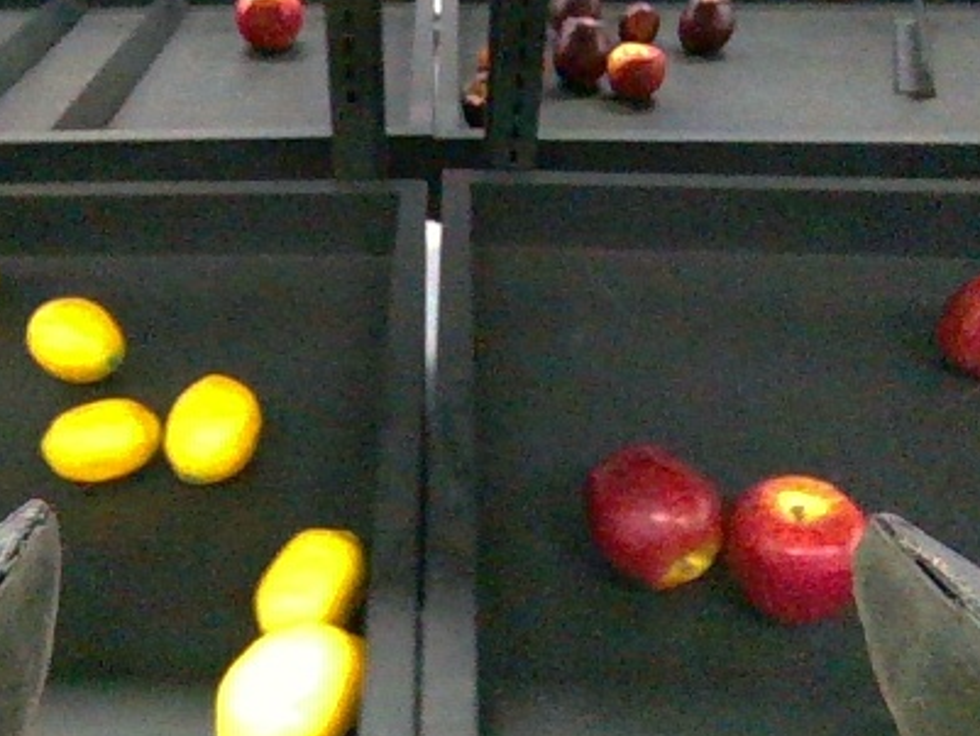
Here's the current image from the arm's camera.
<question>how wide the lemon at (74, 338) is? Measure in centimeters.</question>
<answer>Something like 7.6 cm.</answer>
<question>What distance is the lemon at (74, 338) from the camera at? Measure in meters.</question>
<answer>That's 0.787 m.</answer>
